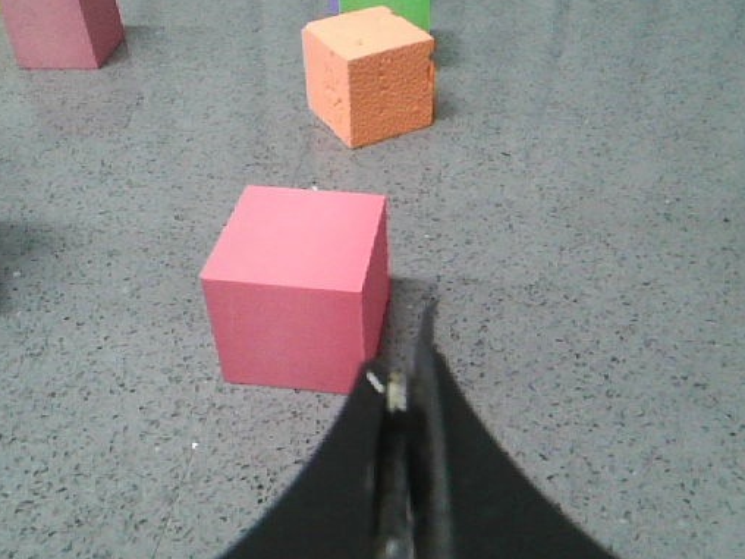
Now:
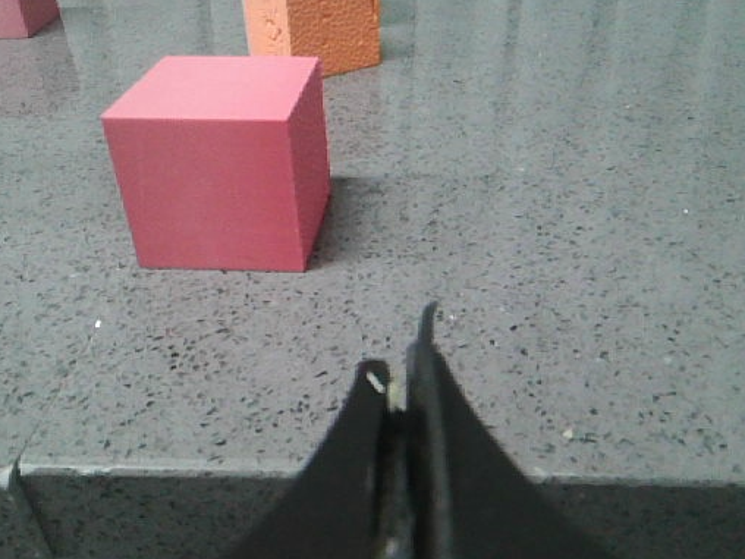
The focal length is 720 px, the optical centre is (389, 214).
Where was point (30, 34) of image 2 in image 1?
[99, 64]
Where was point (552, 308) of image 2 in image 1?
[584, 457]
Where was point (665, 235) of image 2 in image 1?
[690, 374]
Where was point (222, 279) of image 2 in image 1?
[295, 400]
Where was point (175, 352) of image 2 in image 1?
[260, 484]
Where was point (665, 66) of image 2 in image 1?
[707, 145]
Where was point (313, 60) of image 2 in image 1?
[380, 200]
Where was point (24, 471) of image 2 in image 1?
out of view
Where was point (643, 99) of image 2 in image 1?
[682, 190]
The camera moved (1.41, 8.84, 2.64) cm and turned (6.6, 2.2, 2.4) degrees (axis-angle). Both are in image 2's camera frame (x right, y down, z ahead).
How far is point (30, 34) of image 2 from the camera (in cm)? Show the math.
Same point in image 1: (99, 64)
Lens distortion: small
Corrected for the turn = (99, 64) rotated by (-6.6, -2.2, -2.4) degrees = (67, 160)
Disparity in y = 160 − 34 = 126 px
Pixels from centre = 160 − 214 = -54 px
Depth = (focal length × move down − pixels from centre × move ahead) ÷ disparity = (720 × 8.84 − (-54) × 2.64) ÷ 126 = (6364.8 − (-142.56)) ÷ 126 = 6507.36 ÷ 126 = 51.6 cm
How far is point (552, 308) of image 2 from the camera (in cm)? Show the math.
Same point in image 1: (584, 457)
Lens distortion: small
Corrected for the turn = (584, 457) rotated by (-6.6, -2.2, -2.4) degrees = (575, 542)
Disparity in y = 542 − 308 = 234 px
Pixels from centre = 542 − 214 = 328 px
Depth = (focal length × move down − pixels from centre × move ahead) ÷ disparity = (720 × 8.84 − 328 × 2.64) ÷ 234 = (6364.8 − 865.92) ÷ 234 = 5498.88 ÷ 234 = 23.5 cm
